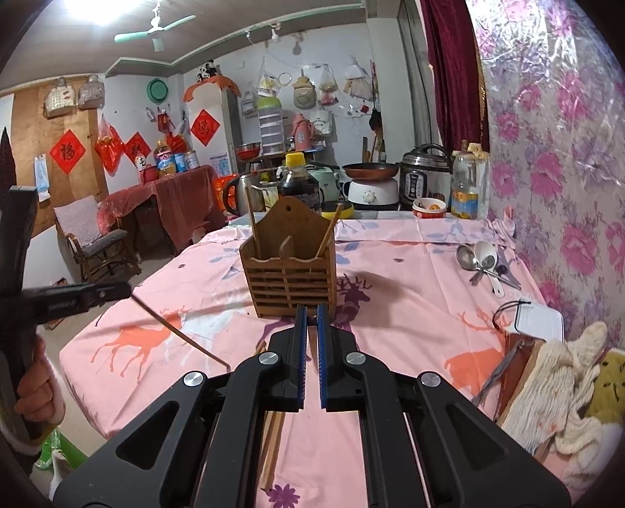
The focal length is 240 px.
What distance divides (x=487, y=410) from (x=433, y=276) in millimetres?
310

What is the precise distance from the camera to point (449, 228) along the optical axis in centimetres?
63.8

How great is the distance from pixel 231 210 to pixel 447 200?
102.7cm

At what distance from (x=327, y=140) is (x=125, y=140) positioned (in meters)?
2.33

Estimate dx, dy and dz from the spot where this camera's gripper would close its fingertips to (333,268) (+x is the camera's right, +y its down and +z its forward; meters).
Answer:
(0.033, -0.007, 0.256)

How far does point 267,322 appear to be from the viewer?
0.40 meters

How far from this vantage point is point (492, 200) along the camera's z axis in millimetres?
608

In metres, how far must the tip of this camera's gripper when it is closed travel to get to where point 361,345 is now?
0.23

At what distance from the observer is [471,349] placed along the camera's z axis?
271mm

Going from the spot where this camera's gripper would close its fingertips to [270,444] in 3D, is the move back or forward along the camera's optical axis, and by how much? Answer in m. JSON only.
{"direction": "forward", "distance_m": 0.070}

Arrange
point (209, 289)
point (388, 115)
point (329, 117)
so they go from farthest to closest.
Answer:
1. point (329, 117)
2. point (388, 115)
3. point (209, 289)

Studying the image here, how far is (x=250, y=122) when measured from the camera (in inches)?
96.62

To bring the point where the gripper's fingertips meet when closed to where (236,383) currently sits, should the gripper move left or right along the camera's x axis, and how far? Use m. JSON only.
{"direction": "left", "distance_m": 0.025}

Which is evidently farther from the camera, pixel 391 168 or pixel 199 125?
pixel 199 125

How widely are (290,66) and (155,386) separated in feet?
9.48

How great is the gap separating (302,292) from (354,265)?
19.4 cm

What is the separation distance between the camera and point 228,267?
60.1 centimetres

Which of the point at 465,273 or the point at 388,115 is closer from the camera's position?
the point at 465,273

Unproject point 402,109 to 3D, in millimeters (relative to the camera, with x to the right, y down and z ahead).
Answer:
(866, -1353, 1909)

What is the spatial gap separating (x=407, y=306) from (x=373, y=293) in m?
0.07

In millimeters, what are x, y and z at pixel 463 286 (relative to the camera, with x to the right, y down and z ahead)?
(300, 72, 406)

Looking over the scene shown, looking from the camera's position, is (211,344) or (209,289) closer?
(211,344)

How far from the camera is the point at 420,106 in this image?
72.61 inches

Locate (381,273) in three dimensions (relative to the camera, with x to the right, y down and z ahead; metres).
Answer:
(0.146, 0.049, 0.493)

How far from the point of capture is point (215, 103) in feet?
6.93

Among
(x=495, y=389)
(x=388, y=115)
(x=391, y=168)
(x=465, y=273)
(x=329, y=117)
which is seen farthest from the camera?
(x=329, y=117)

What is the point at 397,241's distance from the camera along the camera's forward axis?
0.62 metres
